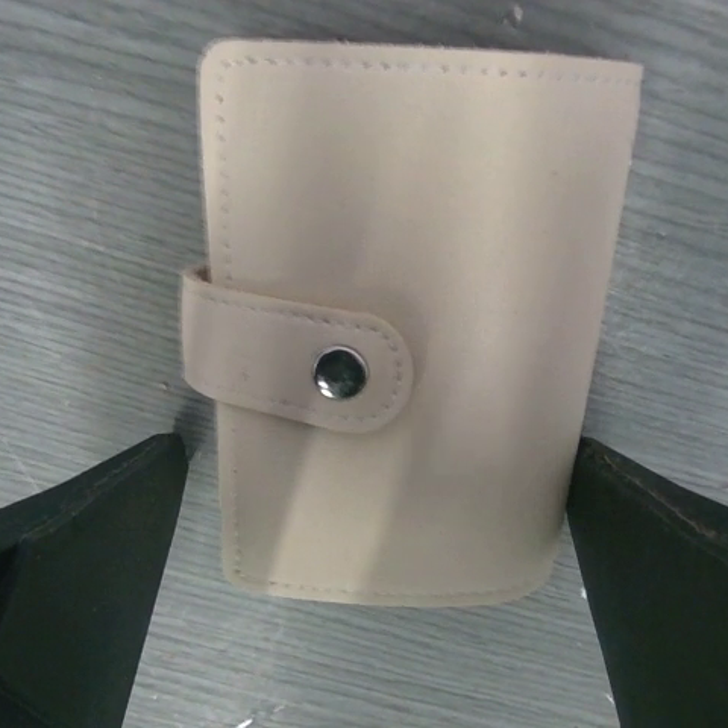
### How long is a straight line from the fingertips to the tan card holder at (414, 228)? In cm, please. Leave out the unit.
5.9

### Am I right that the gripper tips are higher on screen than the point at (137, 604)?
yes

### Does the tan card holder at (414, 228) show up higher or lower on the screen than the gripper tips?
higher

